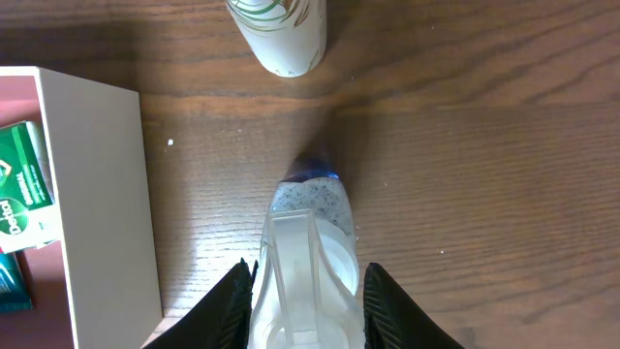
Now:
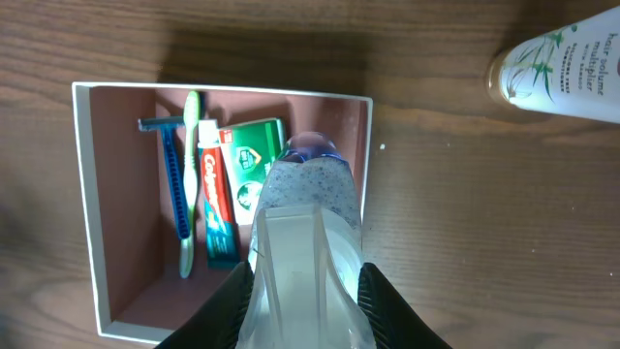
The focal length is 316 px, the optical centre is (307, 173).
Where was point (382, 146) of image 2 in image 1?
[170, 142]
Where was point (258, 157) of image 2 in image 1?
[8, 168]
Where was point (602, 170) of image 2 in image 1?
[403, 138]
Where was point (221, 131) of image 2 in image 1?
out of view
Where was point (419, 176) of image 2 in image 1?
[217, 170]
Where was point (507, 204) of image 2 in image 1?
hidden
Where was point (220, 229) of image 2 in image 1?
out of view
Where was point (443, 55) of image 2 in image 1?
[213, 35]
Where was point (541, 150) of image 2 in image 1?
[337, 124]
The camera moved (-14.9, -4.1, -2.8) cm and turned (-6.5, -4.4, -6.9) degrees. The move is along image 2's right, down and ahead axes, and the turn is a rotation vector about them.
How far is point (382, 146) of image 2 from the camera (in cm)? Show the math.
Same point in image 1: (170, 142)
Lens distortion: small
Corrected for the turn = (170, 142) rotated by (6.5, 4.4, 6.9) degrees = (202, 92)
Disparity in x = 202 - 382 = -180 px
Pixels from centre = 202 - 307 = -105 px
Depth = (focal length * move right - pixels from centre * move ahead) / disparity = (316 * (-14.9) - (-105) * (-2.8)) / (-180) = (-4708.4 - 294) / (-180) = -5002.4 / (-180) = 27.8 cm
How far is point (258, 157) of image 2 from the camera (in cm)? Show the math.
Same point in image 1: (8, 168)
Lens distortion: small
Corrected for the turn = (8, 168) rotated by (6.5, 4.4, 6.9) degrees = (52, 101)
Disparity in x = 52 - 258 = -206 px
Pixels from centre = 52 - 307 = -255 px
Depth = (focal length * move right - pixels from centre * move ahead) / disparity = (316 * (-14.9) - (-255) * (-2.8)) / (-206) = (-4708.4 - 714) / (-206) = -5422.4 / (-206) = 26.3 cm
